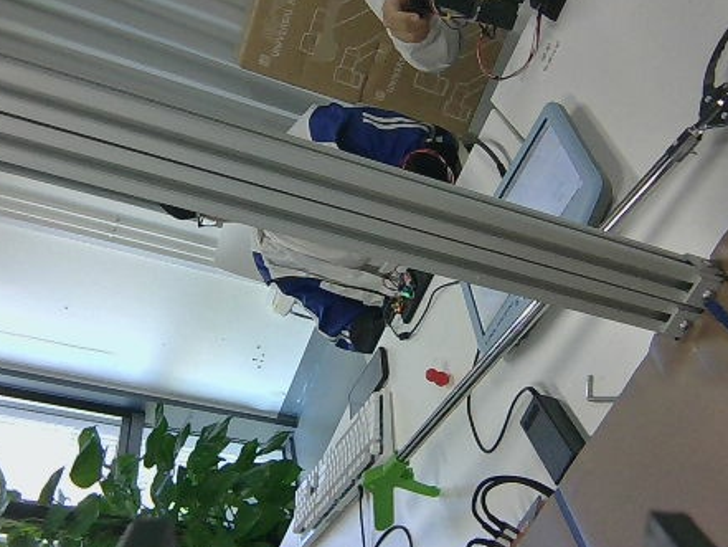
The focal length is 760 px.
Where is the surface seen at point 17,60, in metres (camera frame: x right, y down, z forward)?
(-0.208, -0.128, 0.451)

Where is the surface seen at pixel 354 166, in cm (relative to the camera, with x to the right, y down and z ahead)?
(-0.7, -7.2, 51.0)

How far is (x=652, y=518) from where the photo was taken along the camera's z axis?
5.70 inches

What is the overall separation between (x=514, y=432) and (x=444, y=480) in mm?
186

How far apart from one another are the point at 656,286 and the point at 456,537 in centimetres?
57.0

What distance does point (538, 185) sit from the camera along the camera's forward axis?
0.99m

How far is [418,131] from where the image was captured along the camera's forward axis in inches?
64.13

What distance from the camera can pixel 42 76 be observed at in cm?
45.3

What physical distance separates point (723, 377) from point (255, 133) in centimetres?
39.3

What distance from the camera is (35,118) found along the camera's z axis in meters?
0.46

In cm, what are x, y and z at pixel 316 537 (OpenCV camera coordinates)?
(-9.5, 52.5, 153.4)

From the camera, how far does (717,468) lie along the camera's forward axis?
57.1cm

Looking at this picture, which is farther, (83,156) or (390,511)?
(390,511)

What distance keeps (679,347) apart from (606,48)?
19.19 inches

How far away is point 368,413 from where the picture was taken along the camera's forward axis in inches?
53.39

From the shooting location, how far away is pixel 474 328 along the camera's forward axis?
106.4 cm

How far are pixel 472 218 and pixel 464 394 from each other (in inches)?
18.55

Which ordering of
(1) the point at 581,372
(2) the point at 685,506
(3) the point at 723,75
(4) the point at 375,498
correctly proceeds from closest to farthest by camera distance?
(2) the point at 685,506
(3) the point at 723,75
(1) the point at 581,372
(4) the point at 375,498

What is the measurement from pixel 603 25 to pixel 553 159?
19.2 centimetres

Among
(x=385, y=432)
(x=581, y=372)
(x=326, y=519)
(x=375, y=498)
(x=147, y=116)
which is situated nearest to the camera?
(x=147, y=116)

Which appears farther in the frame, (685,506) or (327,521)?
(327,521)

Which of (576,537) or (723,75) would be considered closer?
(576,537)

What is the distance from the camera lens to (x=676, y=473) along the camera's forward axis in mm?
608
